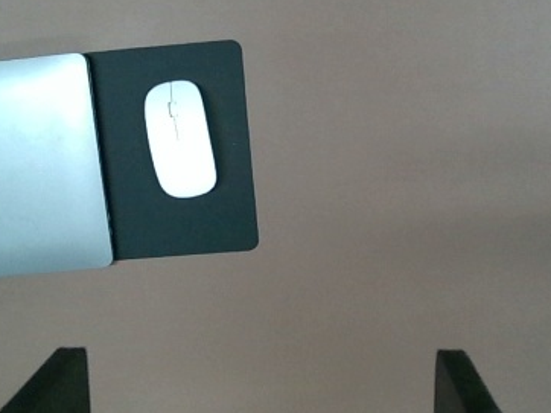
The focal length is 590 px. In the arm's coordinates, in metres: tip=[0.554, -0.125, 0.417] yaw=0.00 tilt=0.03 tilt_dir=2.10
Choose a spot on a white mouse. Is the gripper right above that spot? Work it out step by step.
White mouse: pixel (180, 139)
Spot straight below the gripper: (295, 193)
Gap right in the picture ≈ -0.109 m
Gap up in the picture ≈ 0.056 m
Picture right, in the arm's axes = (cos(yaw), sin(yaw)) = (cos(0.00), sin(0.00)) = (1.000, 0.000)
Picture up, in the arm's axes = (-sin(yaw), cos(yaw)) = (0.000, 1.000)
Move = gap right × picture right + gap up × picture up = -0.109 × (1.000, 0.000) + 0.056 × (0.000, 1.000) = (-0.109, 0.056) m
New position = tip + move = (0.554, -0.125) + (-0.109, 0.056) = (0.445, -0.069) m
Distance to move = √((-0.109)² + 0.056²) = 0.123 m
Lined up (within 0.02 m)? 0.123 ≥ 0.02, so no
